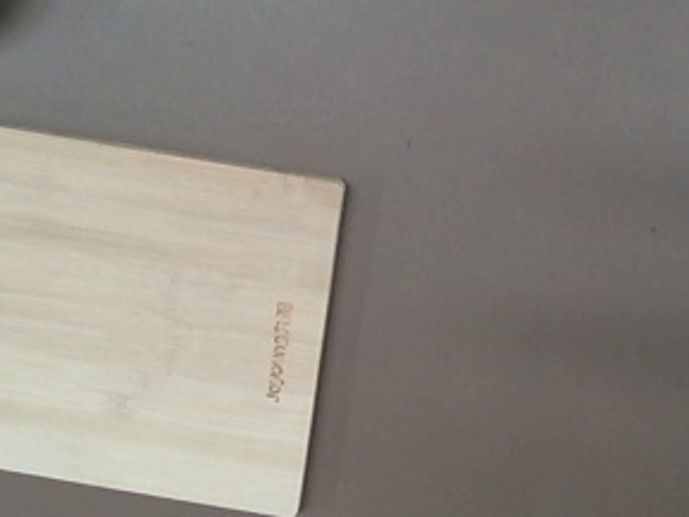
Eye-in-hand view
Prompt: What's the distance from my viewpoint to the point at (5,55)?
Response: The depth is 60.5 cm.

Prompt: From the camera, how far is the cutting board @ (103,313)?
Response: The depth is 62.6 cm.

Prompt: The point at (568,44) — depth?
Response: Maybe 56.4 cm.

